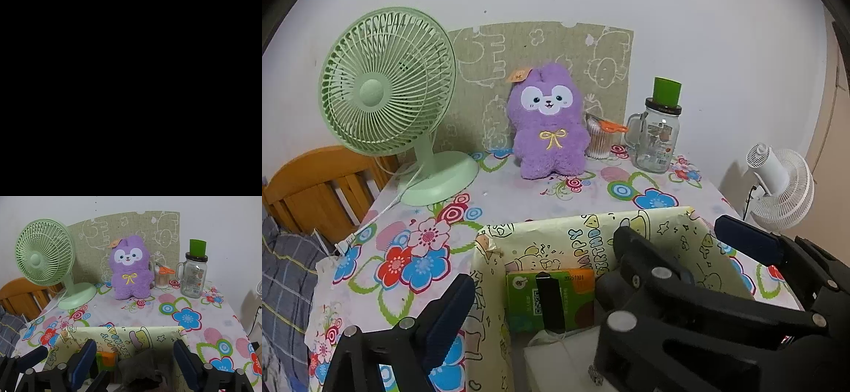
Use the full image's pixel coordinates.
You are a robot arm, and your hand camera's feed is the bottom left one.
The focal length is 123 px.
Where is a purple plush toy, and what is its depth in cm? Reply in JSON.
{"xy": [129, 268], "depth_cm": 35.8}
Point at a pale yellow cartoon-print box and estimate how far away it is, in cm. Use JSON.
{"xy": [123, 334], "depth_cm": 17.6}
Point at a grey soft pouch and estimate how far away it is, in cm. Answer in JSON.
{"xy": [143, 372], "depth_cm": 14.2}
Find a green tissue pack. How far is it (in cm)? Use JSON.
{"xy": [105, 360], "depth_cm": 17.7}
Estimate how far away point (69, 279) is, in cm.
39.2
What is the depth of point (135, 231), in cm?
38.1
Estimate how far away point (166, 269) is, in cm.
37.6
